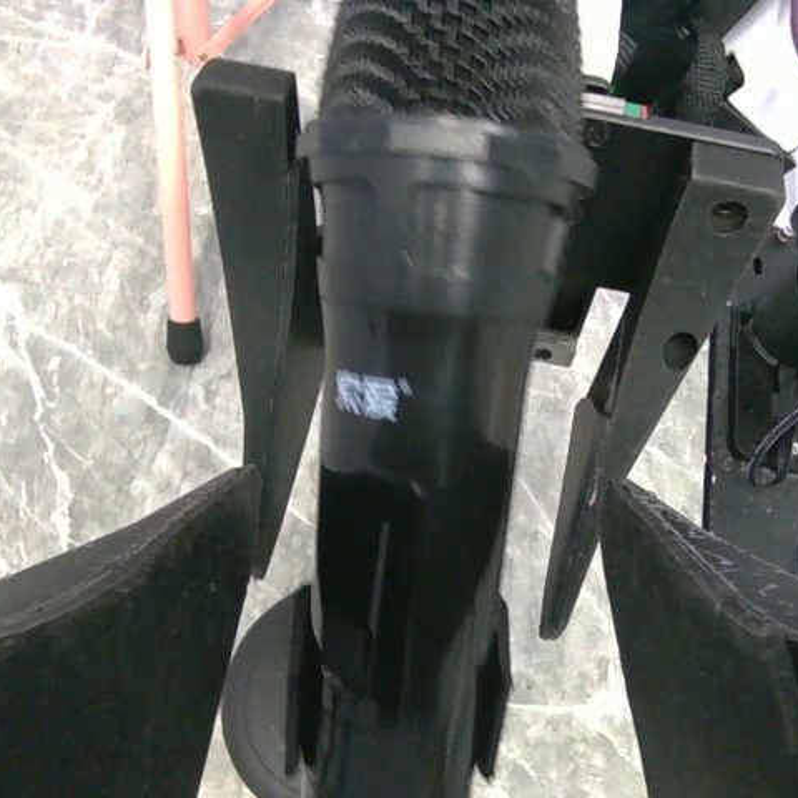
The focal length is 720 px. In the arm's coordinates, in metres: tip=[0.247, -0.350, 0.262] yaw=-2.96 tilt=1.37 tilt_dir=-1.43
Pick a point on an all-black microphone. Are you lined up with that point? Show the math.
All-black microphone: at (453, 170)
Going straight down, the gripper lands at: (429, 487)
Gap right in the picture ≈ -0.008 m, after correcting for the viewing angle (in raw pixels, the point is right of the landing spot)
Gap up in the picture ≈ 0.024 m
Picture right, in the arm's axes = (cos(yaw), sin(yaw)) = (cos(-2.96), sin(-2.96)) = (-0.984, -0.181)
Picture up, in the arm's axes = (-sin(yaw), cos(yaw)) = (0.181, -0.984)
Move = gap right * picture right + gap up * picture up = -0.008 * (-0.984, -0.181) + 0.024 * (0.181, -0.984) = (0.012, -0.022) m
Goal = tip + move = (0.247, -0.350) + (0.012, -0.022) = (0.259, -0.372) m
Distance to move = sqrt(0.012^2 + (-0.022)^2) = 0.025 m
Lined up (within 0.02 m)? 0.025 >= 0.02, so no
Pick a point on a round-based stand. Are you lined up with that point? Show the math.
Round-based stand: at (256, 677)
Going straight down, the gripper lands at: (429, 487)
Gap right in the picture ≈ -0.048 m
Gap up in the picture ≈ -0.011 m
Picture right, in the arm's axes = (cos(yaw), sin(yaw)) = (cos(-2.96), sin(-2.96)) = (-0.984, -0.181)
Picture up, in the arm's axes = (-sin(yaw), cos(yaw)) = (0.181, -0.984)
Move = gap right * picture right + gap up * picture up = -0.048 * (-0.984, -0.181) + (-0.011) * (0.181, -0.984) = (0.045, 0.020) m
Goal = tip + move = (0.247, -0.350) + (0.045, 0.020) = (0.292, -0.330) m
Distance to move = sqrt(0.045^2 + 0.020^2) = 0.049 m
Lined up (within 0.02 m)? 0.049 >= 0.02, so no
